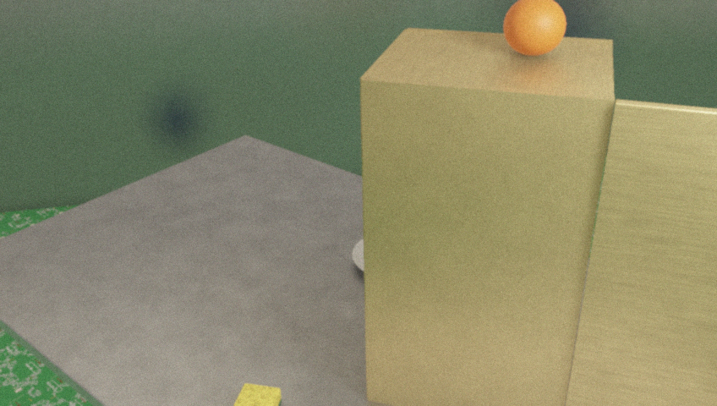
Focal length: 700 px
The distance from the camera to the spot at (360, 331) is 1.28m.
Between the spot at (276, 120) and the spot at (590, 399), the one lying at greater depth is the spot at (276, 120).
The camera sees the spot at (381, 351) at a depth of 1.07m.
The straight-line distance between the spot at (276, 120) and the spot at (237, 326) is 2.36m.
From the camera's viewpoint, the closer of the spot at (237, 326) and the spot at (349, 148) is the spot at (237, 326).
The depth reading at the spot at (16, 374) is 2.49m.
